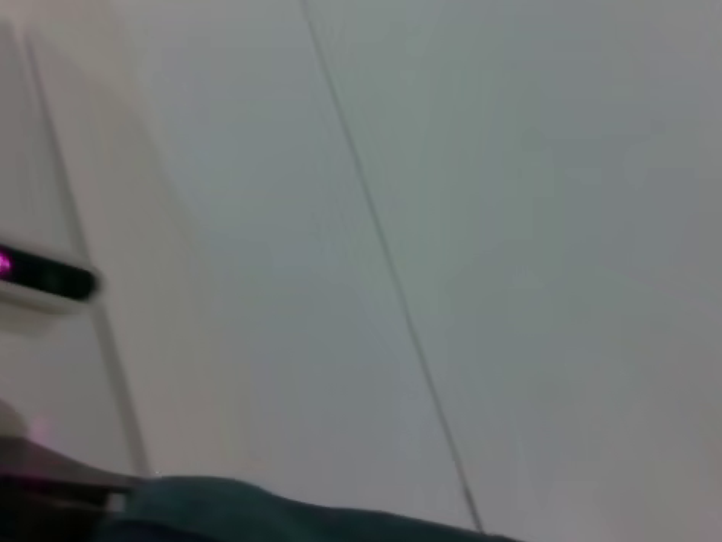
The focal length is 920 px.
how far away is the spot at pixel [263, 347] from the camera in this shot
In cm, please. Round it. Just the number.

100

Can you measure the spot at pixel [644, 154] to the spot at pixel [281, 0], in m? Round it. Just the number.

0.41

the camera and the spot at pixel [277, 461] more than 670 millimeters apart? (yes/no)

yes

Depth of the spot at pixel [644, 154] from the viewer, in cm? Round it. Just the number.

54

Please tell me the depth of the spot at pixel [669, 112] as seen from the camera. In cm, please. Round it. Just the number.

52

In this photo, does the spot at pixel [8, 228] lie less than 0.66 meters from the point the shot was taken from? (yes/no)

no

